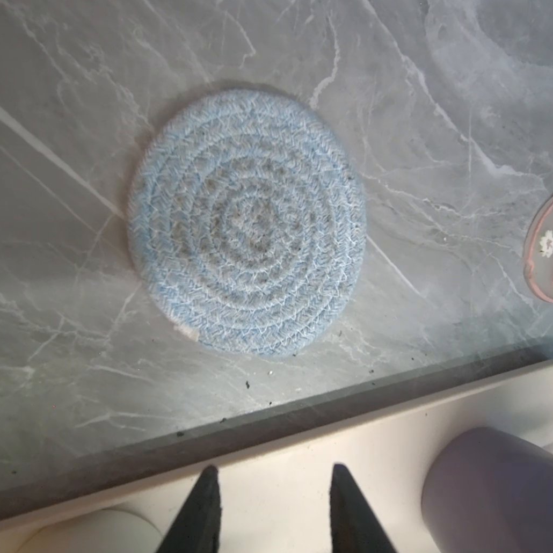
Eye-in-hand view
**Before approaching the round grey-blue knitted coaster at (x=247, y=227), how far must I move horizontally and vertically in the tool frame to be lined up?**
Left: 10 millimeters, up: 38 millimeters.

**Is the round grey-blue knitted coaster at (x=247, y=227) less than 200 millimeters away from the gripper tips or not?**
Yes.

